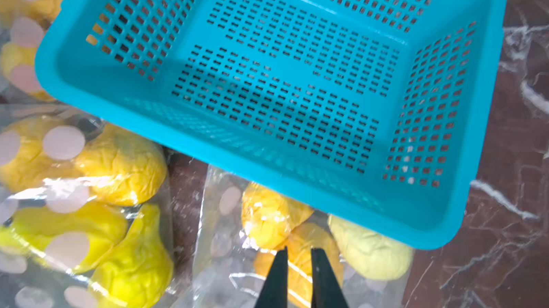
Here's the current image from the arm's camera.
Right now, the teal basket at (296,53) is 25.6 cm from the gripper tips.
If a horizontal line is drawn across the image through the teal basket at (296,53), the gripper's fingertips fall below it.
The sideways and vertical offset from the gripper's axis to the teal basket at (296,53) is 0.6 cm to the left and 3.6 cm up.
